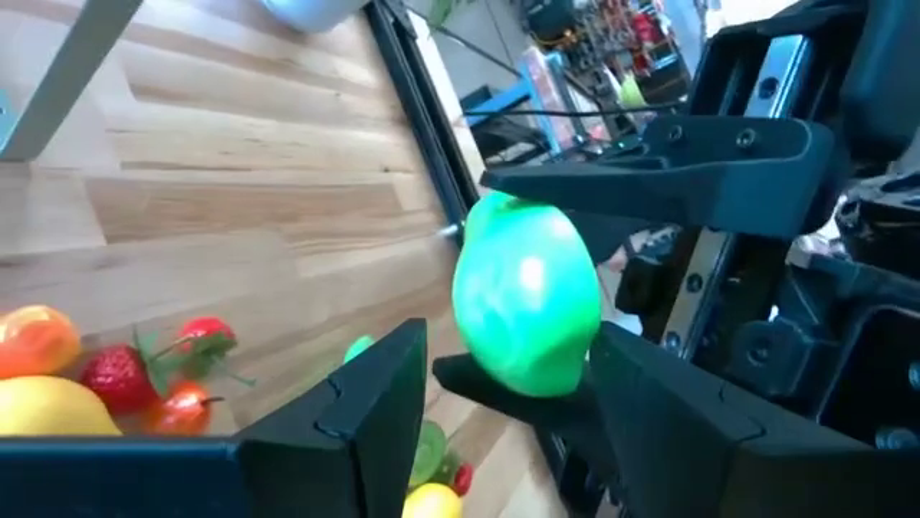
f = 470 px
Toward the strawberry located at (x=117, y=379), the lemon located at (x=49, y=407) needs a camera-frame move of 0.003 metres to the right, 0.003 metres up and 0.030 metres forward.
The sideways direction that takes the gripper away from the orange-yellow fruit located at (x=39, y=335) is right.
